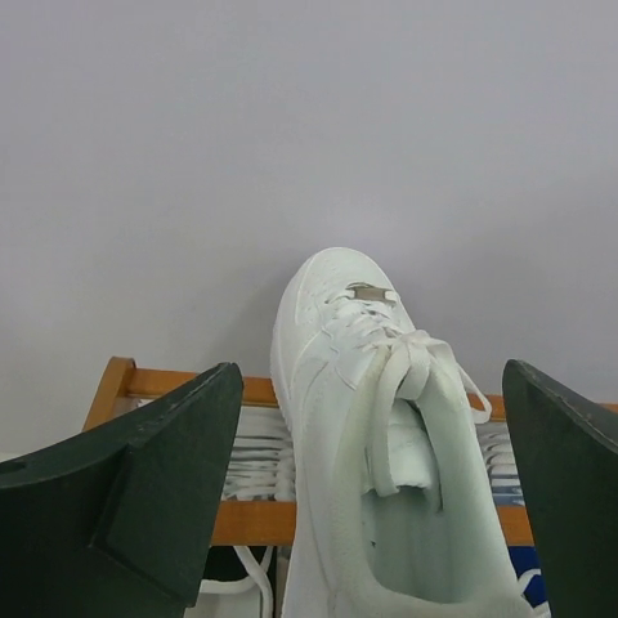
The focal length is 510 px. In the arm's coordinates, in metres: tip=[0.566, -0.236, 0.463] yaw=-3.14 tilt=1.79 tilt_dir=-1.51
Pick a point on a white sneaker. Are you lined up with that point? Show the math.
White sneaker: at (365, 541)
Where the gripper would land if lowered vertically: (334, 474)
Offset right in the image ≈ 0.011 m
Offset up in the image ≈ -0.024 m
Image right, in the arm's axes = (cos(yaw), sin(yaw)) = (cos(-3.14), sin(-3.14)) = (-1.000, -0.002)
Image up, in the arm's axes = (-sin(yaw), cos(yaw)) = (0.002, -1.000)
Move = offset right · image right + offset up · image up = 0.011 · (-1.000, -0.002) + (-0.024) · (0.002, -1.000) = (-0.011, 0.024) m
Goal = tip + move = (0.566, -0.236) + (-0.011, 0.024) = (0.555, -0.212) m
Distance to move = √((-0.011)² + 0.024²) = 0.026 m
Lined up (within 0.02 m)? 0.026 ≥ 0.02, so no
